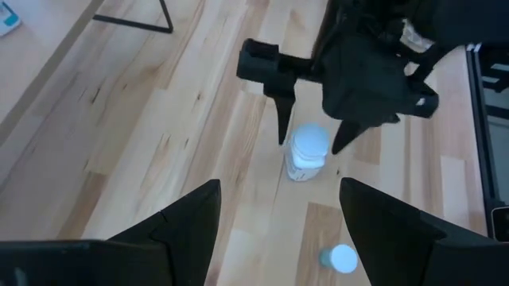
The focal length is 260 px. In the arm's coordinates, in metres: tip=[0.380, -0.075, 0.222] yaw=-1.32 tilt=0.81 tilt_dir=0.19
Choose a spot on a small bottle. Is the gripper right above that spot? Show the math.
Small bottle: pixel (338, 257)
Going straight down, the gripper lands at: (255, 244)
Offset right in the picture: about 0.081 m
Offset up in the picture: about -0.019 m
Picture right, in the arm's axes = (cos(yaw), sin(yaw)) = (cos(-1.32), sin(-1.32)) = (0.248, -0.969)
Picture up, in the arm's axes = (-sin(yaw), cos(yaw)) = (0.969, 0.248)
Move = offset right * picture right + offset up * picture up = 0.081 * (0.248, -0.969) + (-0.019) * (0.969, 0.248) = (0.002, -0.083) m
New position = tip + move = (0.380, -0.075) + (0.002, -0.083) = (0.382, -0.158) m
Length of the move = sqrt(0.002^2 + (-0.083)^2) = 0.083 m
Lined up (within 0.02 m)? 0.083 >= 0.02, so no
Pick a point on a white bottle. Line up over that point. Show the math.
White bottle: pixel (308, 143)
Going straight down, the gripper lands at: (255, 244)
Offset right in the picture: about 0.054 m
Offset up in the picture: about 0.095 m
Picture right, in the arm's axes = (cos(yaw), sin(yaw)) = (cos(-1.32), sin(-1.32)) = (0.248, -0.969)
Picture up, in the arm's axes = (-sin(yaw), cos(yaw)) = (0.969, 0.248)
Move = offset right * picture right + offset up * picture up = 0.054 * (0.248, -0.969) + 0.095 * (0.969, 0.248) = (0.105, -0.029) m
New position = tip + move = (0.380, -0.075) + (0.105, -0.029) = (0.485, -0.104) m
Length of the move = sqrt(0.105^2 + (-0.029)^2) = 0.109 m
Lined up already (within 0.02 m)? 0.109 >= 0.02, so no
